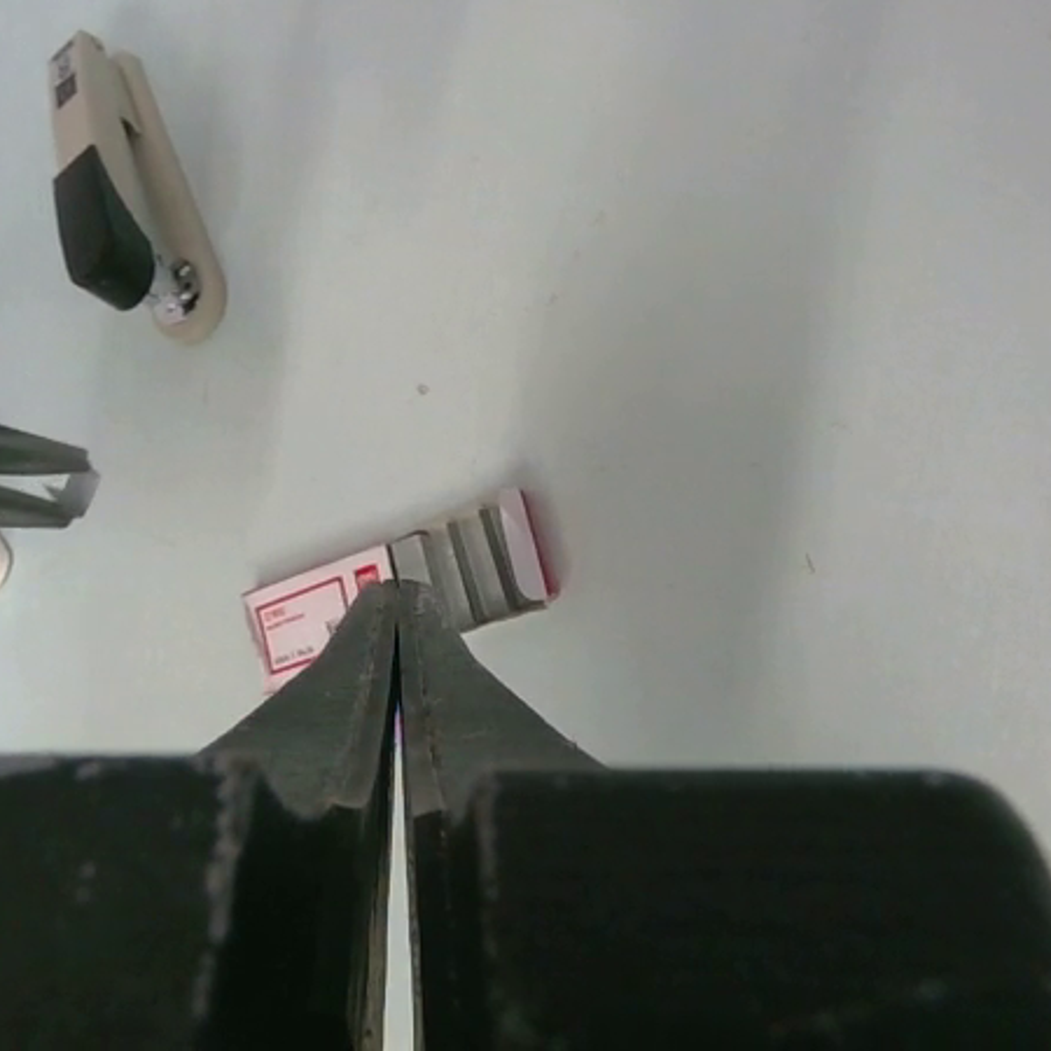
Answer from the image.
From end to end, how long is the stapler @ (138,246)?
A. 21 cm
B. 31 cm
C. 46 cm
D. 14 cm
D.

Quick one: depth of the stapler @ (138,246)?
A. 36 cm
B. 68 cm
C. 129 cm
A.

